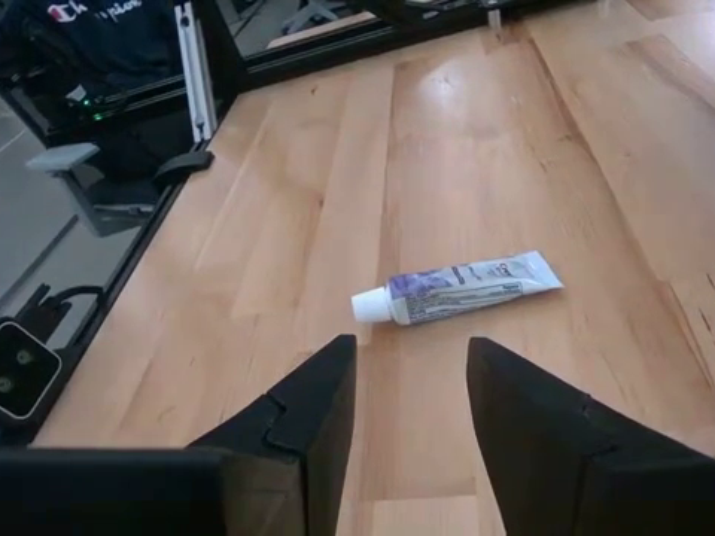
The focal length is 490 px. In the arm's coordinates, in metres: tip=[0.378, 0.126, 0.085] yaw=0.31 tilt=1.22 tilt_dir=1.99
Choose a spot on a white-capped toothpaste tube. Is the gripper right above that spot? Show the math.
White-capped toothpaste tube: pixel (425, 297)
Where the gripper would land: (484, 520)
Offset right in the image ≈ -0.012 m
Offset up in the image ≈ 0.104 m
Image right, in the arm's axes = (cos(yaw), sin(yaw)) = (cos(0.31), sin(0.31)) = (0.952, 0.305)
Image up, in the arm's axes = (-sin(yaw), cos(yaw)) = (-0.305, 0.952)
Move = offset right × image right + offset up × image up = -0.012 × (0.952, 0.305) + 0.104 × (-0.305, 0.952) = (-0.043, 0.095) m
Goal = tip + move = (0.378, 0.126) + (-0.043, 0.095) = (0.335, 0.221) m
Length of the move = √((-0.043)² + 0.095²) = 0.104 m
Lined up (within 0.02 m)? 0.104 ≥ 0.02, so no
